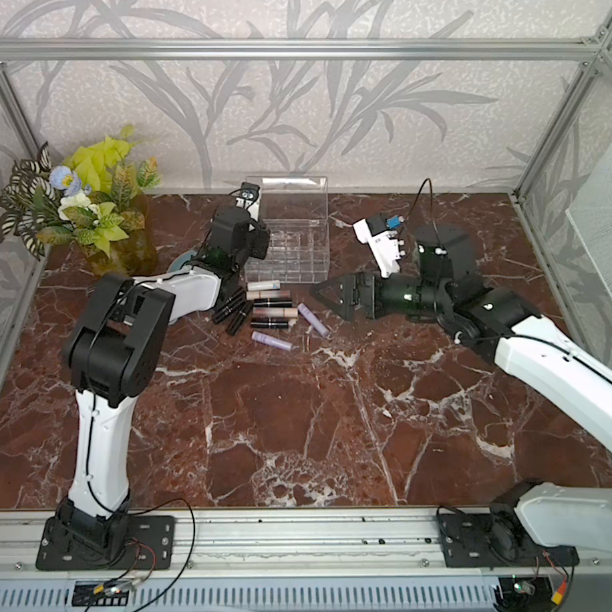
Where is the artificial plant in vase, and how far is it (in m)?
(90, 202), 0.892 m
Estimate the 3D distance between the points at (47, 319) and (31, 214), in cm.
25.8
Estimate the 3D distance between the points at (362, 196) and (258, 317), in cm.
43.2
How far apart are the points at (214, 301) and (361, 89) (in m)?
0.587
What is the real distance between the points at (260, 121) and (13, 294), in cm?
67.6
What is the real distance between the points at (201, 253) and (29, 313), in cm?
43.9
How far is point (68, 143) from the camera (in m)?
1.158
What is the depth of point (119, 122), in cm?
112.0
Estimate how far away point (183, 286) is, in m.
0.659
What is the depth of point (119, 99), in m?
1.073
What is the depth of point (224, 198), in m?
1.223
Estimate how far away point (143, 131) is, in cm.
113.9
